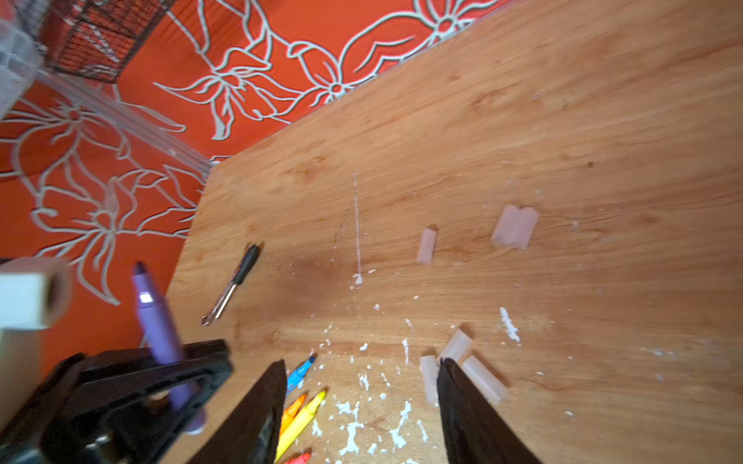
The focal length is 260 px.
- If grasping right here misses the orange pen at (292, 410), was the gripper too far to the left or right in the camera view?
Options: right | left
- right
- Which direction, right or left, do you sweep the blue pen at (295, 377) to get it closer to the gripper, as the camera sees it?
Options: left | right
- right
